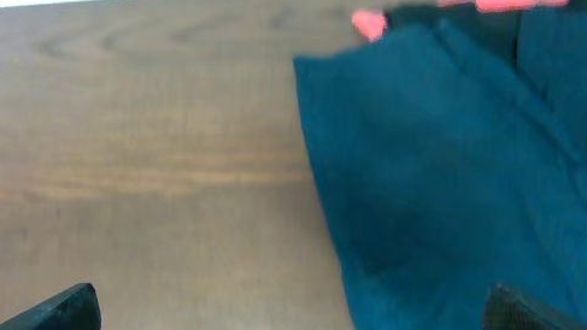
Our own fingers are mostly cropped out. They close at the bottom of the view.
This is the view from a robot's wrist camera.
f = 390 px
With respect to the fingers, the navy fabric at <491, 184> is located on the right.
